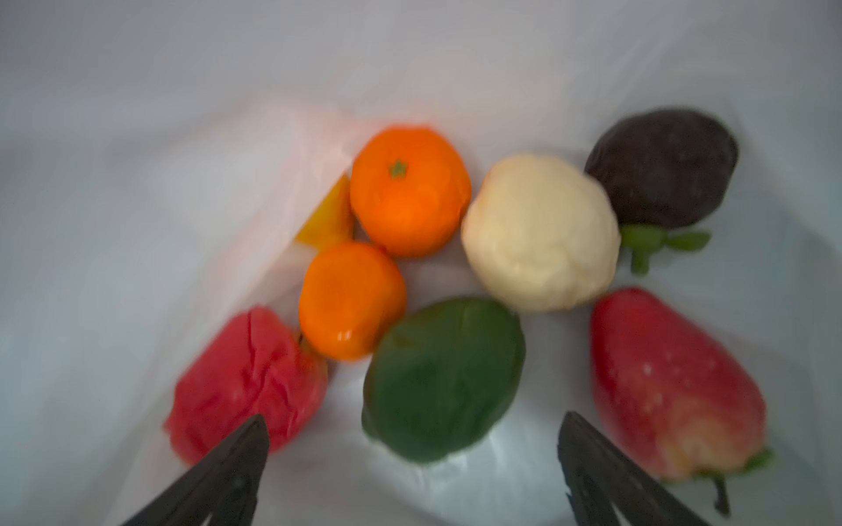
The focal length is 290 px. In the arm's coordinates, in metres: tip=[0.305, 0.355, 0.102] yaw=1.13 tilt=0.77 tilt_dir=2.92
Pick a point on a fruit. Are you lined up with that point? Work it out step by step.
Fruit: pixel (537, 232)
Going straight down, the gripper lands at: (426, 410)
Error right in the picture ≈ 0.050 m
Error up in the picture ≈ 0.067 m
Picture right, in the arm's axes = (cos(yaw), sin(yaw)) = (cos(1.13), sin(1.13)) = (0.427, 0.904)
Picture up, in the arm's axes = (-sin(yaw), cos(yaw)) = (-0.904, 0.427)
Move = error right × picture right + error up × picture up = 0.050 × (0.427, 0.904) + 0.067 × (-0.904, 0.427) = (-0.039, 0.074) m
Goal = tip + move = (0.305, 0.355) + (-0.039, 0.074) = (0.266, 0.429) m
Length of the move = √((-0.039)² + 0.074²) = 0.084 m
Lined up (within 0.02 m)? 0.084 ≥ 0.02, so no
